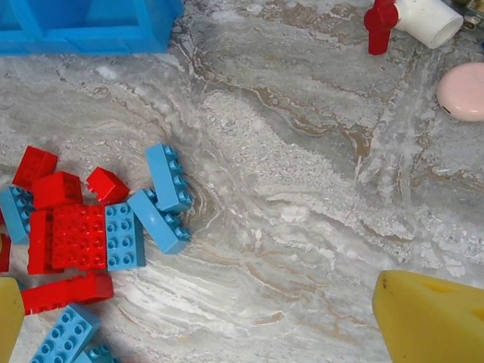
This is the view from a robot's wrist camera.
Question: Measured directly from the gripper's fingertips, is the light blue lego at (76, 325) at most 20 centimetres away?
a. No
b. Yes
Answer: a.

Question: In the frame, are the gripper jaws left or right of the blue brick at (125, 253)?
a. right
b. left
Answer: a.

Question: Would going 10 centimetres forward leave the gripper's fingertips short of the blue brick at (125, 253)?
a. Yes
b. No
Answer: a.

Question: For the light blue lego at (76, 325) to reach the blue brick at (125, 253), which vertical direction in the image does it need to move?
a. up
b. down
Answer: a.

